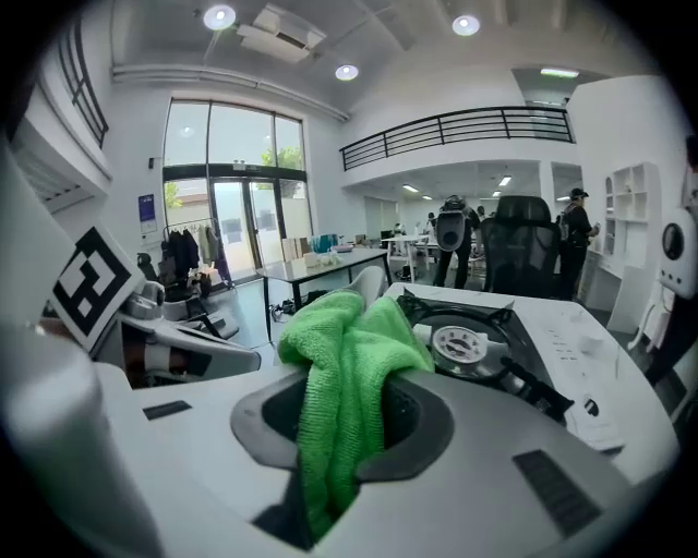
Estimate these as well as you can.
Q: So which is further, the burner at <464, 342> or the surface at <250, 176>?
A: The surface at <250, 176>.
